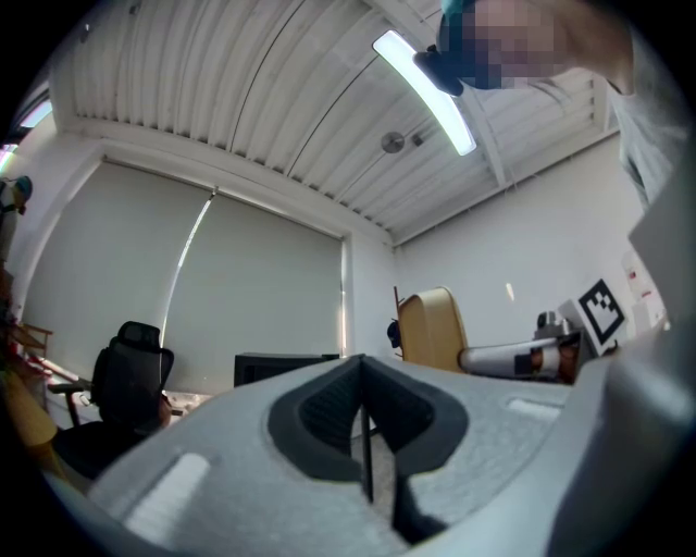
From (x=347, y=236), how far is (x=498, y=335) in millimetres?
2367

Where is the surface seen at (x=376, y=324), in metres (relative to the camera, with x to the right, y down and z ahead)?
(0.298, 0.614, 2.019)

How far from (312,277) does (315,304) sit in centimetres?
31.1

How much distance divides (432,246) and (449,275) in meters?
0.57

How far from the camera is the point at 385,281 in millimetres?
2435

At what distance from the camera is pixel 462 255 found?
80.69 inches

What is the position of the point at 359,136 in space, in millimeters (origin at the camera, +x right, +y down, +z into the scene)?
(61, -1418, 1360)

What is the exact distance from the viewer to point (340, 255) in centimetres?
231.5

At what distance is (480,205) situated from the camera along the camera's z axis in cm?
193.9

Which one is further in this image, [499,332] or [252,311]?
[499,332]

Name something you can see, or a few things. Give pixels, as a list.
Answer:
- fridge (286, 368)

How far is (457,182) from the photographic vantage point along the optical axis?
1816 mm

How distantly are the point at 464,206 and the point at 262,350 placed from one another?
9.773 feet

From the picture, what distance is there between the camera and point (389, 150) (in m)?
1.15

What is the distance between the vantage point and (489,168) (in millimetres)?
1516

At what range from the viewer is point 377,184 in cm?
190.6

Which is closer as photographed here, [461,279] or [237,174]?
[237,174]

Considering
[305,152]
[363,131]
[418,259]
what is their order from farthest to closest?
[418,259] → [305,152] → [363,131]
